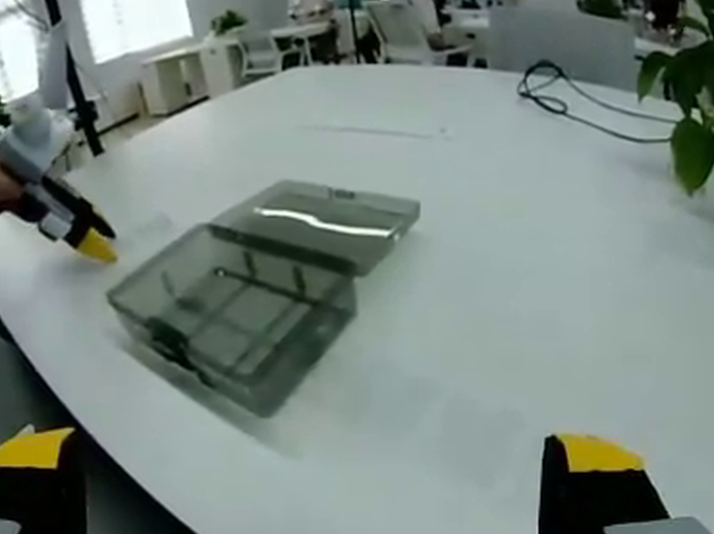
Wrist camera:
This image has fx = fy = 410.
Query: Estimate the real-world distance between the surface at column 276, row 369 and the surface at column 431, row 353.
1. 2 inches
2. 4 inches
3. 3 inches
Result: 2
Query: Estimate depth: the surface at column 195, row 12.
1. 359 inches
2. 181 inches
3. 714 inches
4. 91 inches
Result: 2
Query: What is the distance between the camera and the surface at column 118, row 313?
1. 11 inches
2. 3 inches
3. 6 inches
Result: 1
Query: What's the distance from my viewpoint to the surface at column 431, row 353?
1. 11 inches
2. 6 inches
Result: 1
Query: what depth is the surface at column 276, row 369 at
1. 4 inches
2. 9 inches
3. 2 inches
Result: 2
Query: I'd like to know which is nearer the camera: the surface at column 228, row 56 or the surface at column 527, row 106.
1. the surface at column 228, row 56
2. the surface at column 527, row 106
Result: 2
